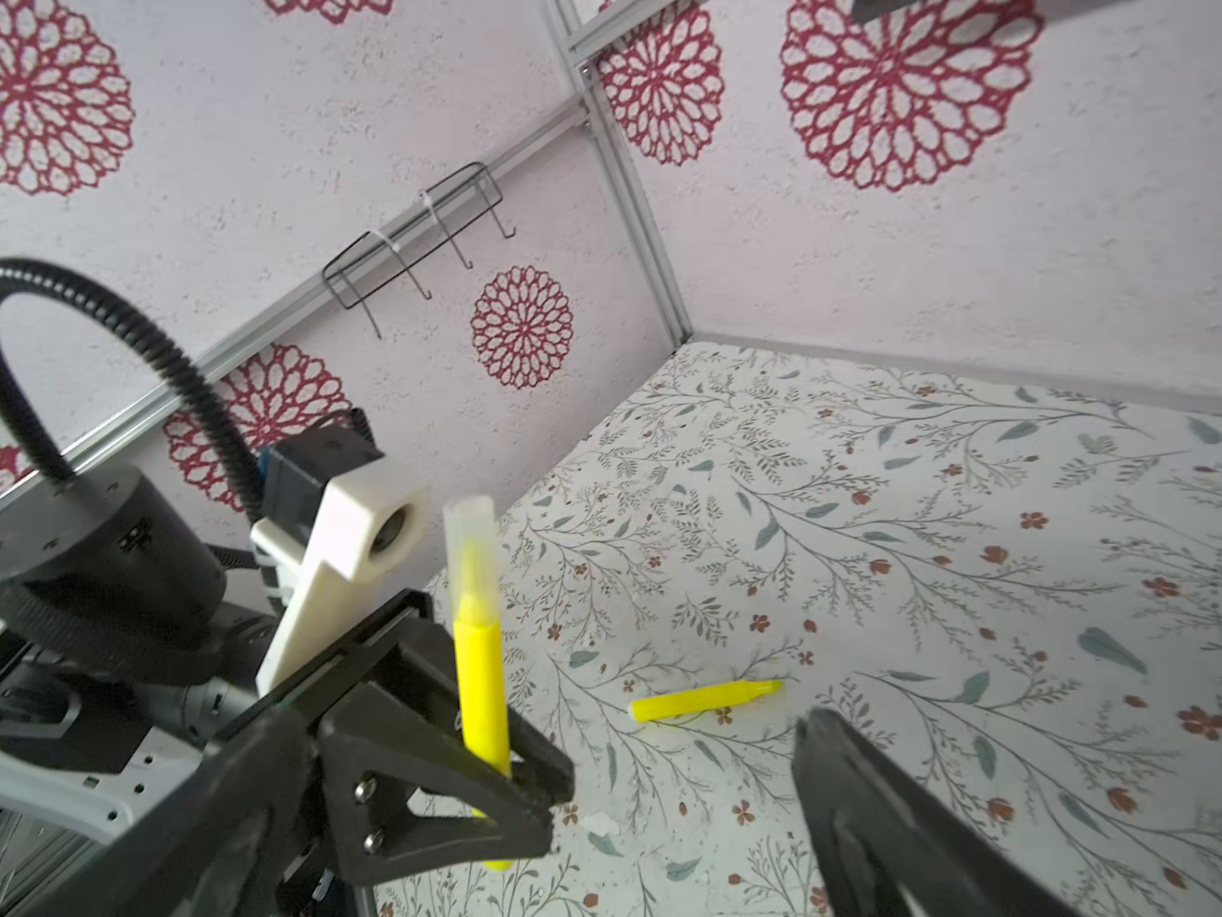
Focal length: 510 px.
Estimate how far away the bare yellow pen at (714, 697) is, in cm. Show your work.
True size ≈ 12.1 cm
Edge pixels: (630, 713), (781, 685)
Size in pixels = sqrt((781 - 630)^2 + (713 - 685)^2) = 154 px
Distance = focal length * true size / size in pixels = 510 * 12.1 / 154 = 40.1 cm
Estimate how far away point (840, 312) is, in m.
0.643
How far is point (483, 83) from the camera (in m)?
0.670
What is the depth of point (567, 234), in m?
0.779
